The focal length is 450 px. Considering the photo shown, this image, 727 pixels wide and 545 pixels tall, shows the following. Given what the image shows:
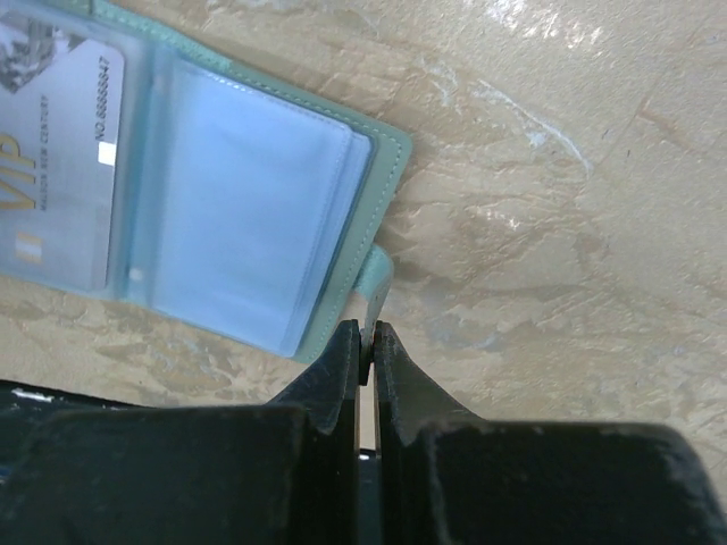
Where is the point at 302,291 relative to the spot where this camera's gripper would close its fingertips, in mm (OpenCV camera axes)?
(-24, -14, 14)

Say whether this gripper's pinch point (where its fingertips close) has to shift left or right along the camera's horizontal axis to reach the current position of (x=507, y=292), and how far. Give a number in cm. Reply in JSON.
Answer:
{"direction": "right", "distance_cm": 5.4}

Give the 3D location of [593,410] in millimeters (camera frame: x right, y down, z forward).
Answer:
(103, 61, 207)

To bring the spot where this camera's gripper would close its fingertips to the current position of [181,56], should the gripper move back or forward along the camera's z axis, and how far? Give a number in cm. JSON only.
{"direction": "back", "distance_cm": 1.9}

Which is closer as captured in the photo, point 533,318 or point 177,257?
point 177,257

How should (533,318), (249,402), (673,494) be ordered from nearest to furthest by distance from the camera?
(673,494) → (533,318) → (249,402)

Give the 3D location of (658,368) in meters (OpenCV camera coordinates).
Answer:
(0.125, 0.039, 0.193)

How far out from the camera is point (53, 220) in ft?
0.496

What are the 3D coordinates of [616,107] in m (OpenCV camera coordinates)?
(0.077, -0.055, 0.140)

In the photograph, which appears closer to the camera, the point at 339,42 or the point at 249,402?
the point at 339,42

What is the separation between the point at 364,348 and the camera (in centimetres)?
12.2

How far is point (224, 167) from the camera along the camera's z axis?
14.3 cm

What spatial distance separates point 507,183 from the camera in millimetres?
154

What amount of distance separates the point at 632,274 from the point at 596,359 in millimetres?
42

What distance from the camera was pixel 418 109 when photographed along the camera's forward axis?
14.2 cm

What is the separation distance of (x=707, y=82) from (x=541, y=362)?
0.116m

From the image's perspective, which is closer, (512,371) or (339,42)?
(339,42)

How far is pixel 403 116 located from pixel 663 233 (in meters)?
0.104

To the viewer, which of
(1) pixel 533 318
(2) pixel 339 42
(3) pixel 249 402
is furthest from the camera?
(3) pixel 249 402

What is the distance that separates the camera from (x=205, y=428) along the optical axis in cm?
3.3

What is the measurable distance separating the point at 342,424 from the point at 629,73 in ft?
0.449

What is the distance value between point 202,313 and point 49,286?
6.1 cm

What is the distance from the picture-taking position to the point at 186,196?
0.148 metres

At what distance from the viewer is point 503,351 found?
19.0 cm

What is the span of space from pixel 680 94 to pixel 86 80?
181 mm

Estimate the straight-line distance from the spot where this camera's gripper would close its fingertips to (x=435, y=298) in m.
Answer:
0.040

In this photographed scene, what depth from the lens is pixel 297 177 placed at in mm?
143
